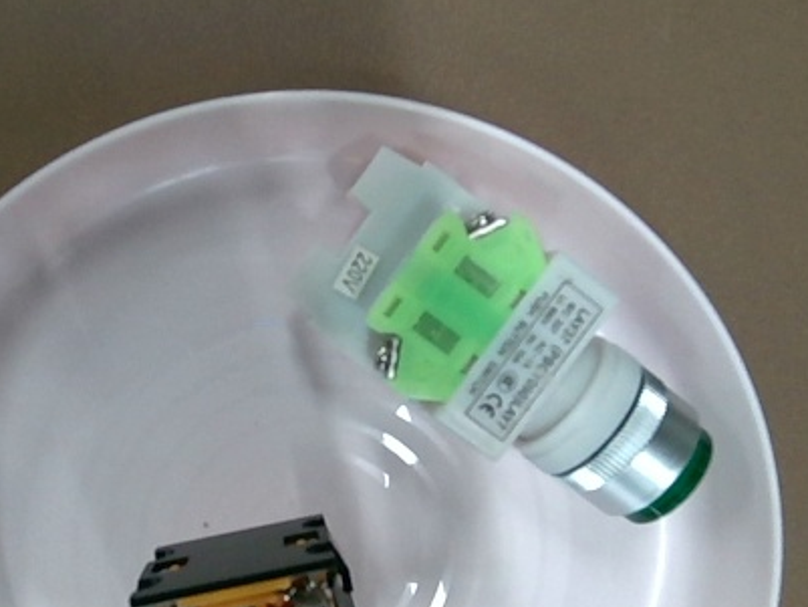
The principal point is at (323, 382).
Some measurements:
Q: How many inches is the green component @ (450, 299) from the camera along each axis? The axes are x right, y down, z forward; give signed x, y, z.
A: (0.9, -0.6, 5.3)
